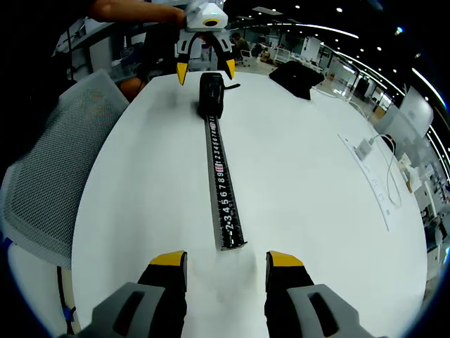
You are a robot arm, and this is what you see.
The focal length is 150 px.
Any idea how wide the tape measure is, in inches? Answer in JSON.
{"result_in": 1.0}
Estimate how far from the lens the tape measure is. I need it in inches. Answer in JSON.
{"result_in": 6.1}
